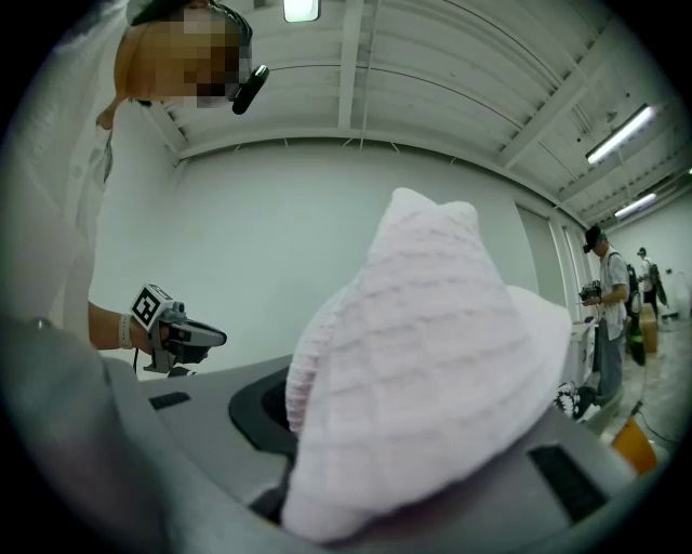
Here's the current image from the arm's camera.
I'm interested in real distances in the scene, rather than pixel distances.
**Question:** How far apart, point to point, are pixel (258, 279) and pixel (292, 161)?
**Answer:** Around 43.9 in, point to point.

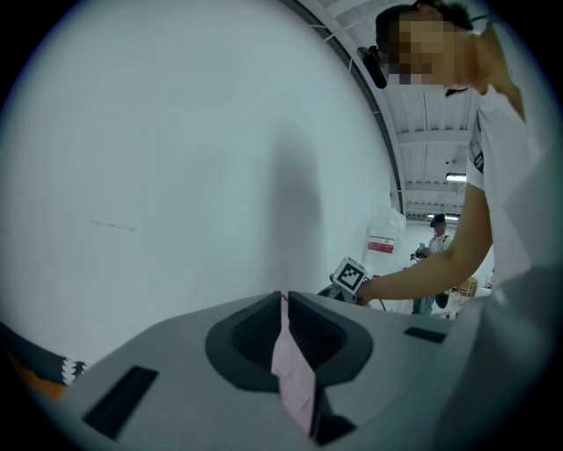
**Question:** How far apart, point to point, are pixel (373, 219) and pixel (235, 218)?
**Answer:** Around 39.6 in, point to point.

